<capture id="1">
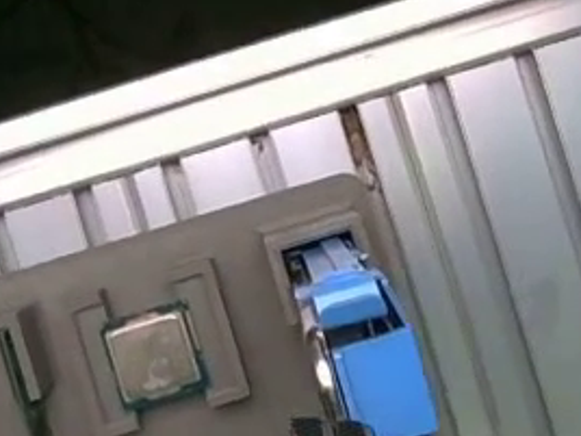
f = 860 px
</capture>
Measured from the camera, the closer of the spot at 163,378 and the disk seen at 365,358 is the disk seen at 365,358.
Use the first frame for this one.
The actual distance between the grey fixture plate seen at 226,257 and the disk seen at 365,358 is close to 15.6 centimeters.
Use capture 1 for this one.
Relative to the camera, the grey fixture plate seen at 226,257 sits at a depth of 36.2 centimeters.
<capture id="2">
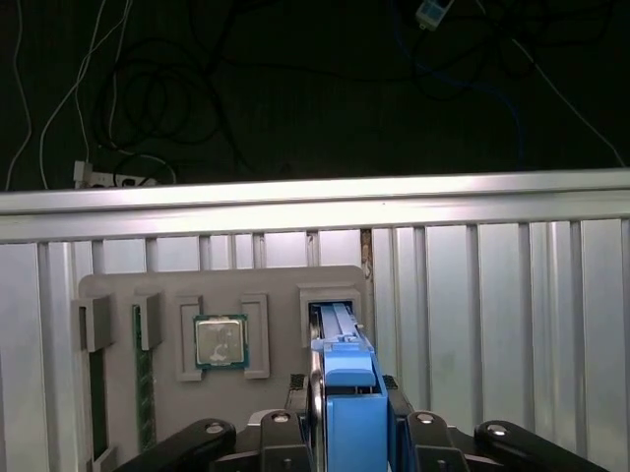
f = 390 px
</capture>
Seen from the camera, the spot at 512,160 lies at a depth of 113.1 centimeters.
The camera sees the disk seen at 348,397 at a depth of 13.0 centimeters.
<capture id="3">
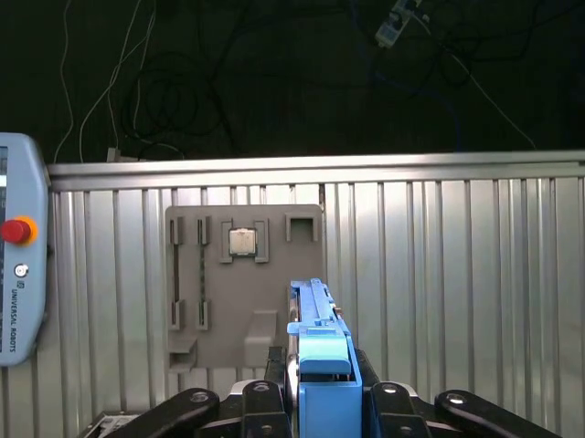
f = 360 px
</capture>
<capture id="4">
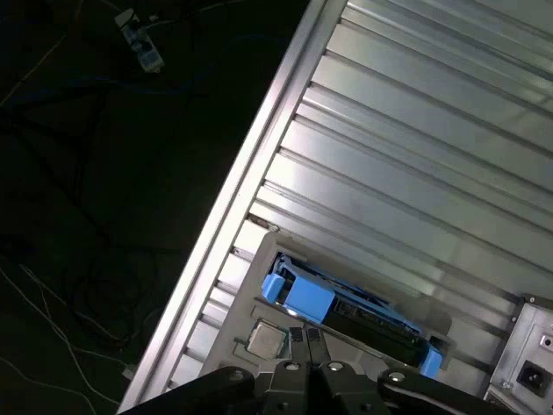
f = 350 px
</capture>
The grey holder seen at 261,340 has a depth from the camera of 34.9 centimeters.
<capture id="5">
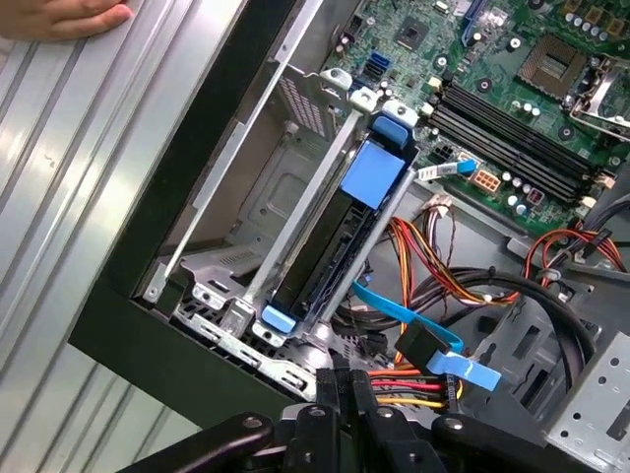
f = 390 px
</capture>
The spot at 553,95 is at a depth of 30.3 centimeters.
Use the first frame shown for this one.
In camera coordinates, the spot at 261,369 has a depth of 36.6 centimeters.
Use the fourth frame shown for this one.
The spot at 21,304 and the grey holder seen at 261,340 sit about 125.8 centimeters from each other.
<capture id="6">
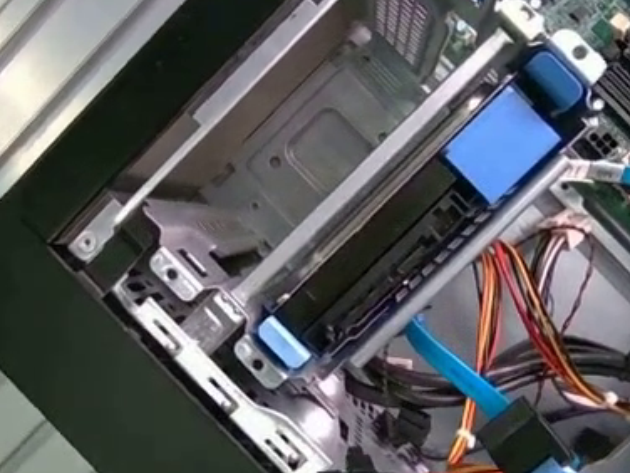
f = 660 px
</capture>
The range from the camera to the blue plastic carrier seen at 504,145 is 18.4 centimeters.
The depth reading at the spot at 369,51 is 33.6 centimeters.
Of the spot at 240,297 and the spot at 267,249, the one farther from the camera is the spot at 267,249.
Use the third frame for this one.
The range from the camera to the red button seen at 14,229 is 42.7 centimeters.
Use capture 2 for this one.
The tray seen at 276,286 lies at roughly 28.0 centimeters from the camera.
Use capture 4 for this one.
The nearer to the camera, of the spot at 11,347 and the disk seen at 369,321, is the disk seen at 369,321.
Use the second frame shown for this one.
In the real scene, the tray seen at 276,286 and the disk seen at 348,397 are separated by 15.6 centimeters, point to point.
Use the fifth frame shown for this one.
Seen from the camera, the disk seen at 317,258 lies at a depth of 19.2 centimeters.
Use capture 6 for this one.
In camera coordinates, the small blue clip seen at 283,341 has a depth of 18.6 centimeters.
